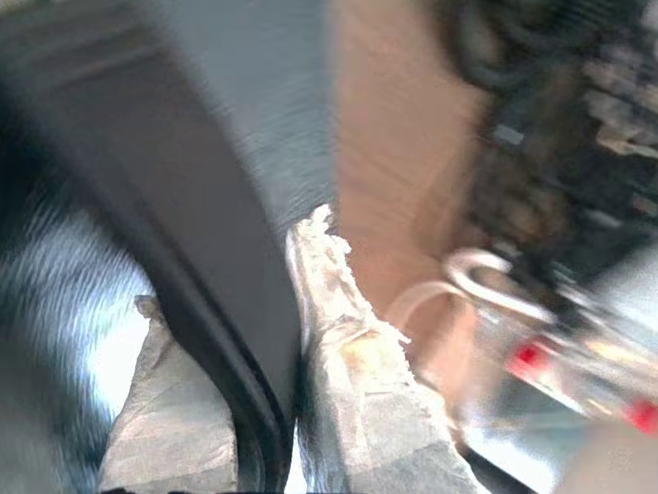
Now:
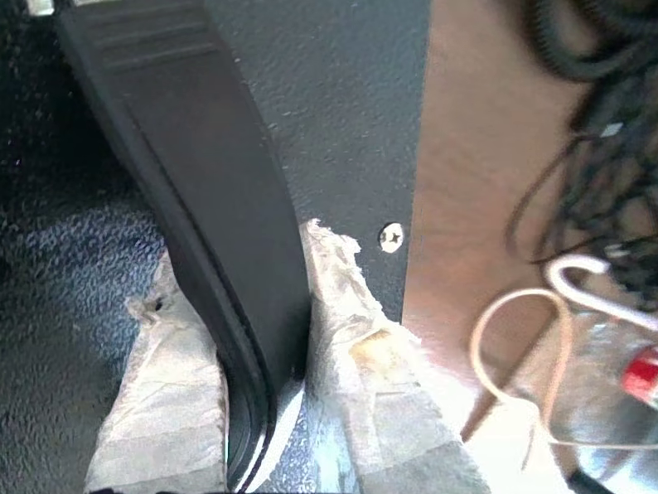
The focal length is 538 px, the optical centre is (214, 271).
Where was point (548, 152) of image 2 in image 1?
[458, 154]
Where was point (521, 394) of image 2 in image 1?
[426, 382]
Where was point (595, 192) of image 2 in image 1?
[495, 194]
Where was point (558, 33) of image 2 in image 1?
[471, 41]
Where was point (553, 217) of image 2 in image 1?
[459, 216]
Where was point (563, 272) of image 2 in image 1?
[466, 268]
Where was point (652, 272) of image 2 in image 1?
[535, 267]
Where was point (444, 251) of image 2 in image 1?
[368, 249]
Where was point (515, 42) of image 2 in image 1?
[435, 47]
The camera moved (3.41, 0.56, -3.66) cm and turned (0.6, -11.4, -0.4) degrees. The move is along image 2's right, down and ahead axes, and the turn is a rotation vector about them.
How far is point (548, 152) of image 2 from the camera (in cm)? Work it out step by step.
Match in image 1: (458, 154)
Lens distortion: small
Without the rotation = (458, 154) rotated by (-0.6, 11.4, 0.4) degrees = (602, 148)
Shift in x = 602 - 548 = 54 px
Pixels from centre = 602 - 214 = 388 px
Depth = (focal length × move right - pixels from centre × move ahead) / shift = (538 × 3.41 - 388 × (-3.66)) / 54 = (1834.58 - (-1420.08)) / 54 = 3254.66 / 54 = 60.3 cm
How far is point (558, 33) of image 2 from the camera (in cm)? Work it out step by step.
Match in image 1: (471, 41)
Lens distortion: small
Without the rotation = (471, 41) rotated by (-0.6, 11.4, 0.4) degrees = (619, 21)
Shift in x = 619 - 558 = 61 px
Pixels from centre = 619 - 214 = 405 px
Depth = (focal length × move right - pixels from centre × move ahead) / shift = (538 × 3.41 - 405 × (-3.66)) / 61 = (1834.58 - (-1482.3)) / 61 = 3316.88 / 61 = 54.4 cm
